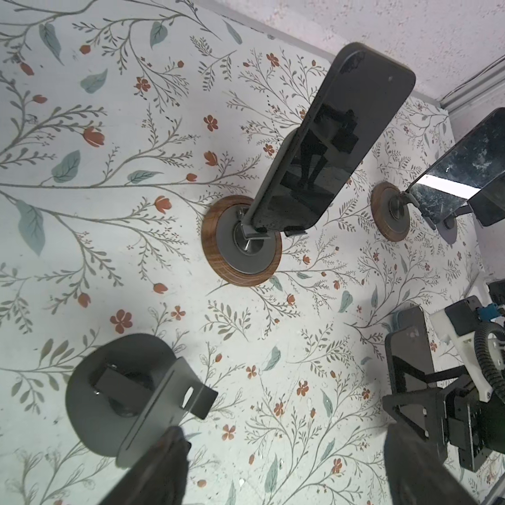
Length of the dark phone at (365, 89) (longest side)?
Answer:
14.4 cm
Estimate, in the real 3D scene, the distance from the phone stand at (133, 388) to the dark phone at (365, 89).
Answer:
24.9 cm
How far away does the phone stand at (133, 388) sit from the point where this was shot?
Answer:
22.1 cm
